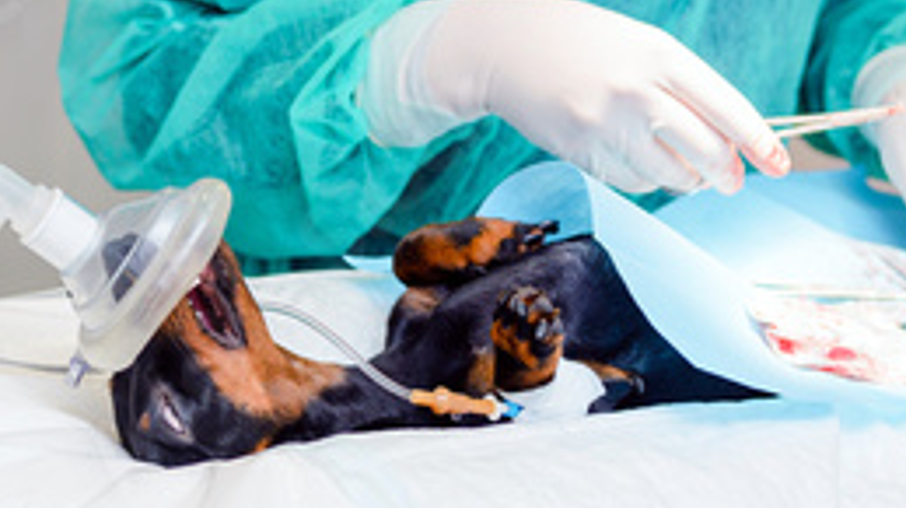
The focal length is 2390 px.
Pick the farther one: the white latex glove at pixel (564, 89) or the anesthesia mask on dog's snout at pixel (110, 254). The white latex glove.
